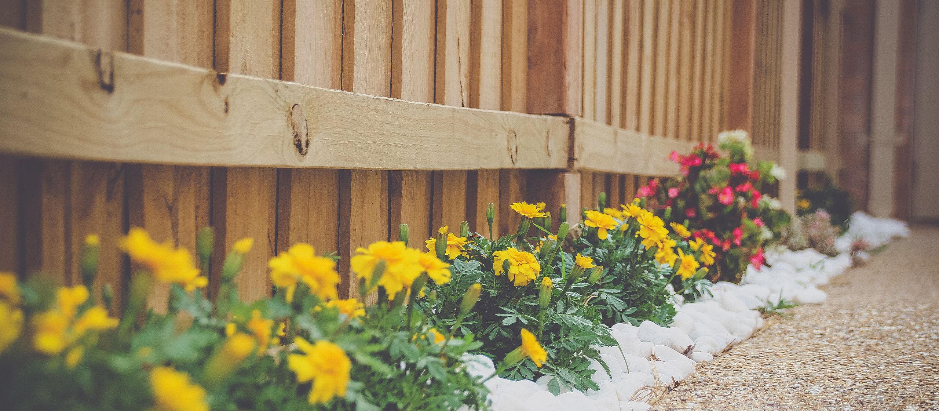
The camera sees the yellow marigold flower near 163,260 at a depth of 0.490 m.
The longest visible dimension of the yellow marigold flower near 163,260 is 0.060 m.
